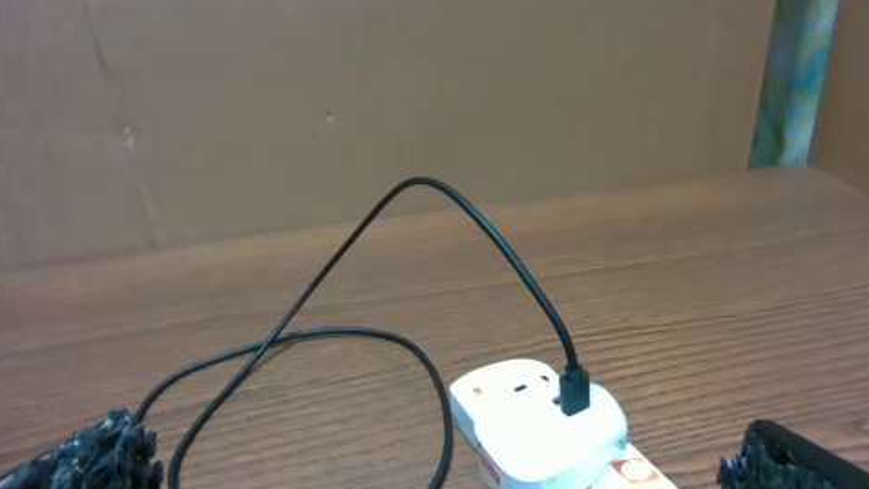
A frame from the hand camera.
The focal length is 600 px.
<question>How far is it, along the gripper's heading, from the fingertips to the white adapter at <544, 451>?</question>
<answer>The white adapter at <544, 451> is 0.123 m ahead.</answer>
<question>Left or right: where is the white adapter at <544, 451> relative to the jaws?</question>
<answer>Hmm, right.</answer>
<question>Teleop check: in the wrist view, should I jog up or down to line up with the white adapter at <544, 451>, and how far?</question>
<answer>It's 0.123 m down.</answer>
